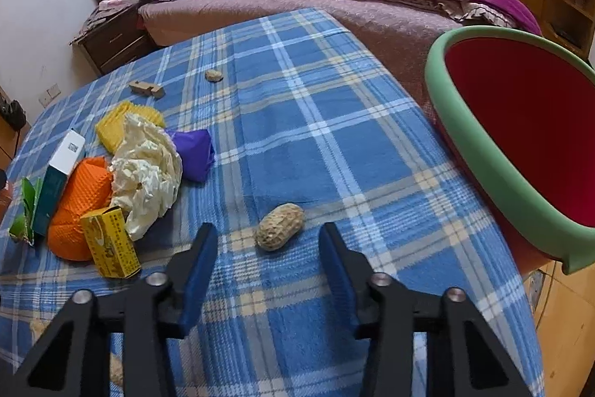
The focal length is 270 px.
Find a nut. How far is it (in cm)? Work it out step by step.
Position in the image: (282, 223)
Opposite edges: (258, 245), (300, 207)
Apparent size = sqrt((300 - 258)^2 + (245 - 207)^2) = 57 px
Real size: about 2.9 cm
Depth = focal length * real size / apparent size = 270 * 2.9 / 57 = 13.7 cm
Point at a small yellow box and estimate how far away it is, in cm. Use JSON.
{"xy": [107, 239], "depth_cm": 12.7}
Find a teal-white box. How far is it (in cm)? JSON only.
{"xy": [69, 152], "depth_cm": 16.0}
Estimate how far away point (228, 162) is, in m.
0.186
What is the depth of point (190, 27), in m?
1.105
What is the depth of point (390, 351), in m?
0.047
